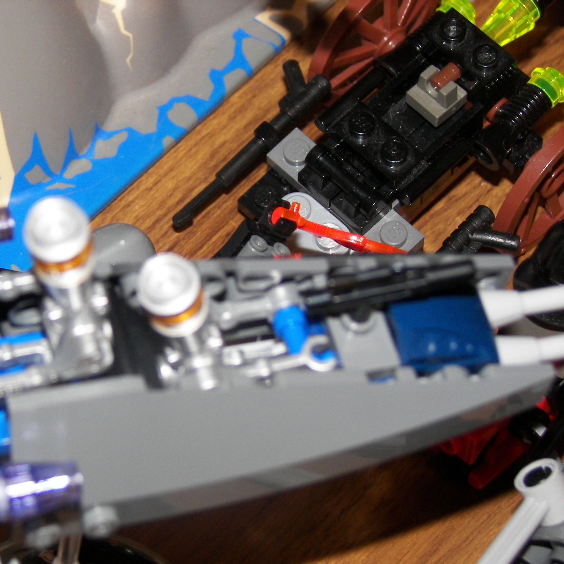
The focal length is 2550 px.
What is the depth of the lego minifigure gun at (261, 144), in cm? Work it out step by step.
Edge pixels: (297, 64), (177, 229)
Actual size: about 3.8 cm
Size in pixels = sqrt((297 - 177)^2 + (229 - 64)^2) = 204 px
Depth = focal length * actual size / size in pixels = 2550 * 3.8 / 204 = 47.5 cm
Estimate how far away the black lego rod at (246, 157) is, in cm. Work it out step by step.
Edge pixels: (297, 63), (176, 229)
Actual size: about 3.8 cm
Size in pixels = sqrt((297 - 176)^2 + (229 - 63)^2) = 205 px
Depth = focal length * actual size / size in pixels = 2550 * 3.8 / 205 = 47.3 cm
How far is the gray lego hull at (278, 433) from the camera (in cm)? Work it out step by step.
Edge pixels: (8, 402), (549, 389)
Actual size: about 7.6 cm
Size in pixels = sqrt((549 - 8)^2 + (402 - 389)^2) = 541 px
Depth = focal length * actual size / size in pixels = 2550 * 7.6 / 541 = 35.8 cm
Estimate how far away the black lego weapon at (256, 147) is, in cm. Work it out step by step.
Edge pixels: (297, 64), (176, 230)
Actual size: about 3.8 cm
Size in pixels = sqrt((297 - 176)^2 + (230 - 64)^2) = 205 px
Depth = focal length * actual size / size in pixels = 2550 * 3.8 / 205 = 47.3 cm
